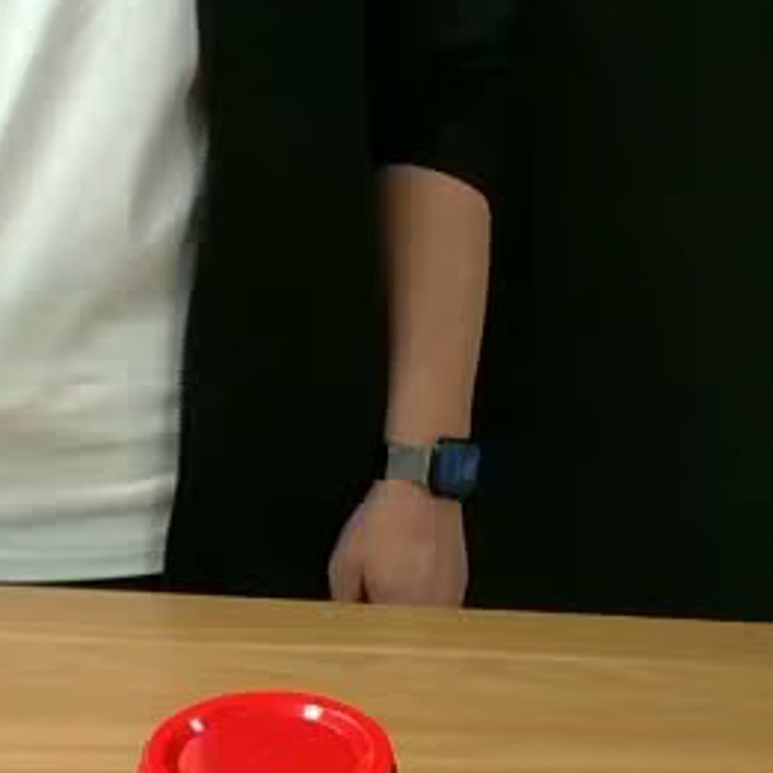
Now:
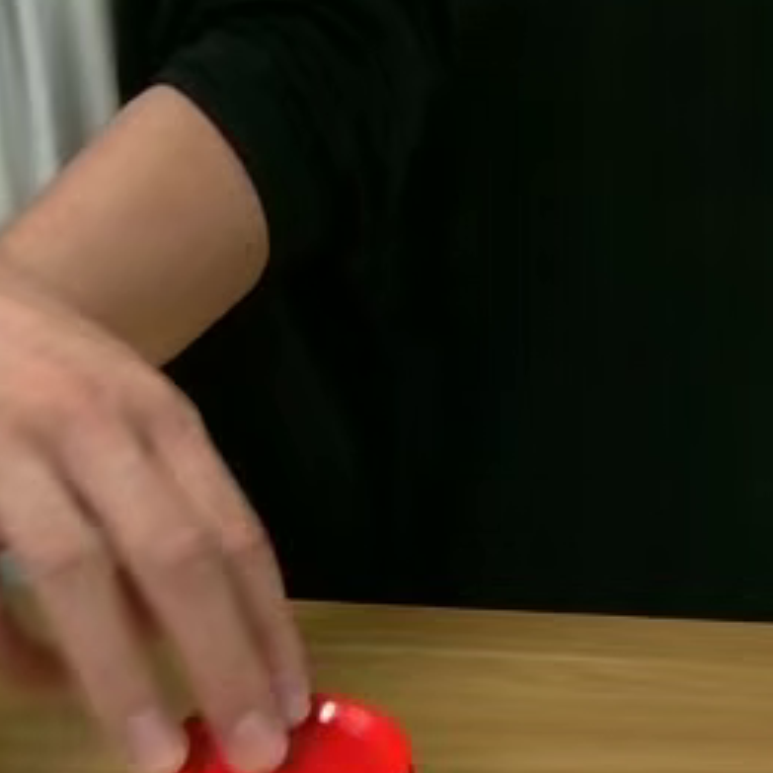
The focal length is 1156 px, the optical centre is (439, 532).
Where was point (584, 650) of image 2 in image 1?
[583, 649]
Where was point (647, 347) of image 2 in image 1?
[645, 347]
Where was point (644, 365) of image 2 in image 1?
[642, 365]
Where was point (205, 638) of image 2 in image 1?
moved
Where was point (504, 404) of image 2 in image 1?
[503, 404]
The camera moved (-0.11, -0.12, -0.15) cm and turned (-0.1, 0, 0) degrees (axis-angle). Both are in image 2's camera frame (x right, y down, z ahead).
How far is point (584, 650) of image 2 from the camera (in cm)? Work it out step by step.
Match in image 1: (583, 649)
Lens distortion: small
Corrected for the turn = (583, 649) rotated by (0.1, 0, 0) degrees = (583, 647)
Disparity in y = 647 − 650 = -3 px, too small to triangulate
Depth by eye ≈ 61.1 cm
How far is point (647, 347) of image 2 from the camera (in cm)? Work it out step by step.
Match in image 1: (645, 347)
Lens distortion: small
Corrected for the turn = (645, 347) rotated by (0.1, 0, 0) degrees = (645, 345)
Disparity in x = 645 − 647 = -2 px, too small to triangulate
Depth by eye ≈ 83.9 cm
